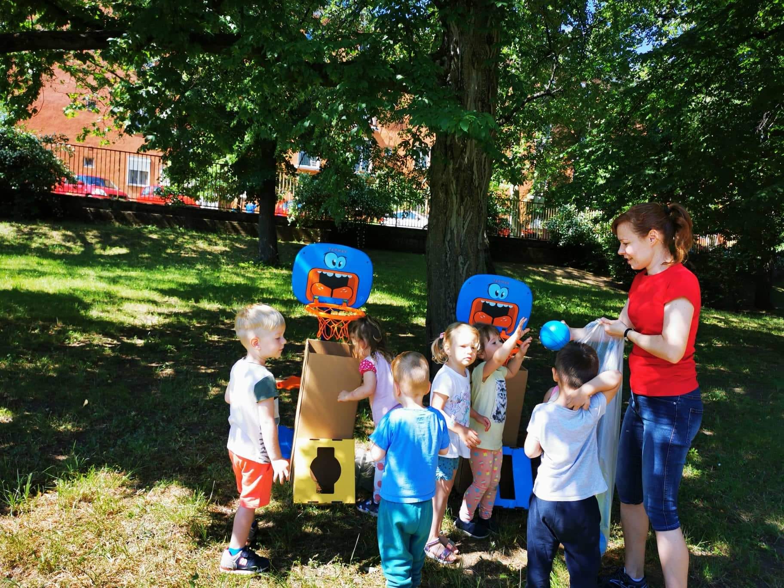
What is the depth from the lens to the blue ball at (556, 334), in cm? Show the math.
Opposite edges: (539, 335), (570, 335)
Real size across the view ≈ 16.2 cm
Size in pixels = 570 - 539 = 31 px
Focal length ≈ 600 px
Distance = focal length · real size / size in pixels = 600 · 16.2 / 31 = 313.5 cm
